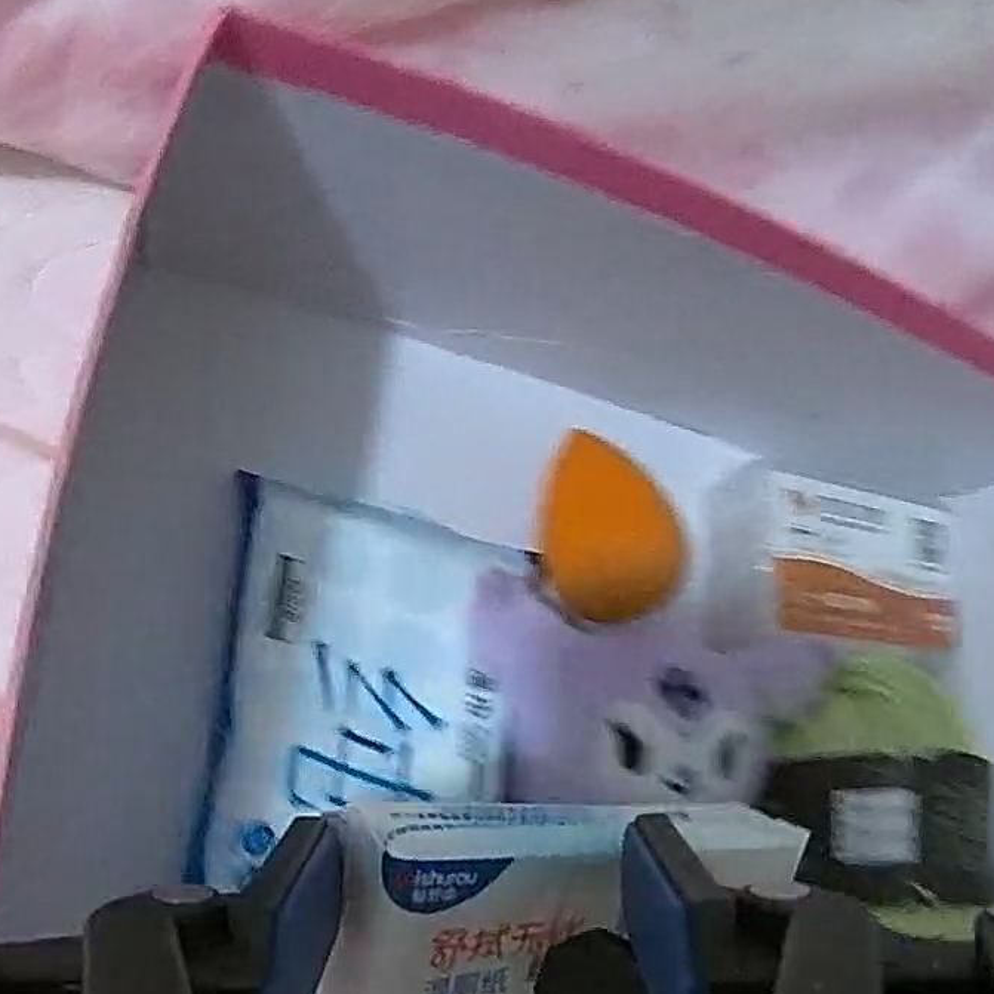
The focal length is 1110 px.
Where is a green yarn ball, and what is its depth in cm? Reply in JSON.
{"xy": [886, 772], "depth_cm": 28.0}
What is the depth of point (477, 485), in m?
0.31
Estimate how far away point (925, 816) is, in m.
0.28
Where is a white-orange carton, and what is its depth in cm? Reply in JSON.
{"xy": [858, 563], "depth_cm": 32.9}
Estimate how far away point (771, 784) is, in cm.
29.9
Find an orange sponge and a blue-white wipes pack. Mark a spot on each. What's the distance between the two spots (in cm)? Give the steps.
Orange sponge: pixel (605, 535), depth ≈ 29.5 cm
Blue-white wipes pack: pixel (316, 652), depth ≈ 26.4 cm
Offset in the image plane ≈ 7.9 cm
Depth offset = 29.5 - 26.4 = 3.1 cm
Distance = √(offset in the image plane² + depth offset²) = √(7.9² + 3.1²) = 8.5 cm
